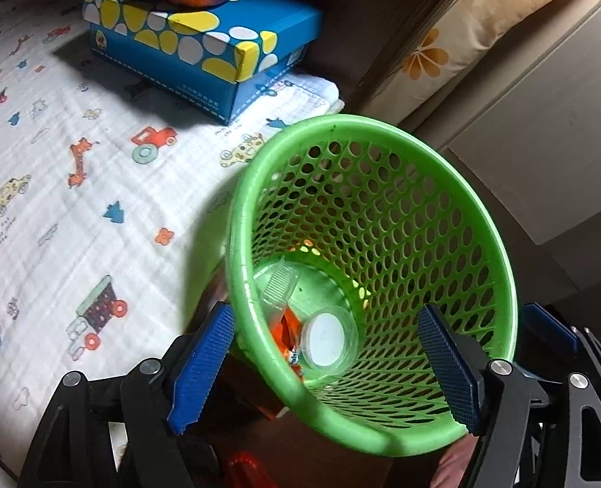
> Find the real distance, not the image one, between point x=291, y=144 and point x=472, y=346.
approx. 169mm
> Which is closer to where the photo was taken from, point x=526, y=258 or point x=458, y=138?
point x=458, y=138
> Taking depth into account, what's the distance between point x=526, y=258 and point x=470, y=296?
approx. 549mm
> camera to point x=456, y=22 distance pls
approx. 392mm
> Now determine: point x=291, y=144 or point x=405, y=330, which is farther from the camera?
point x=405, y=330
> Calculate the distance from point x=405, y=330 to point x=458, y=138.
approx. 409mm
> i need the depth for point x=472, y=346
approx. 83mm
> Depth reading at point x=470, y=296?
approx. 273mm
